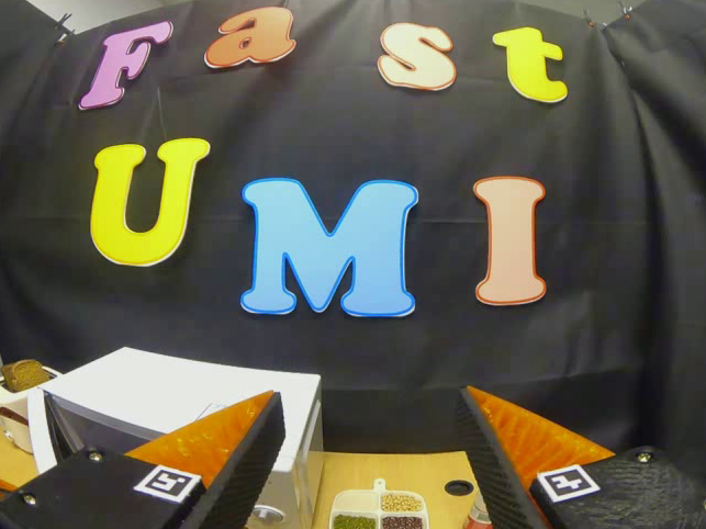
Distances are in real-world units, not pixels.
<question>So how far is the spot at pixel (x=198, y=98) from the spot at pixel (x=194, y=326)?</question>
<answer>56.7cm</answer>
<question>What depth does the camera see the spot at pixel (x=300, y=92) at?</question>
<answer>68.1cm</answer>
<question>how far is it the spot at pixel (x=300, y=92) to the spot at pixel (x=437, y=428)</question>
<answer>88.9cm</answer>
<question>Compute the depth of the spot at pixel (x=437, y=428) in camera coordinates.</question>
<answer>67.6cm</answer>
<question>Give me the range from the camera to the spot at pixel (x=194, y=326).</question>
<answer>67.6cm</answer>
<question>What distance separates the spot at pixel (x=150, y=239) from the camera?</question>
<answer>63.8cm</answer>
<question>What is the depth value of the spot at pixel (x=150, y=348)?</question>
<answer>66.4cm</answer>
<question>Between the spot at pixel (x=150, y=239) and the spot at pixel (x=150, y=348), what's the distance?</question>
<answer>27.0cm</answer>
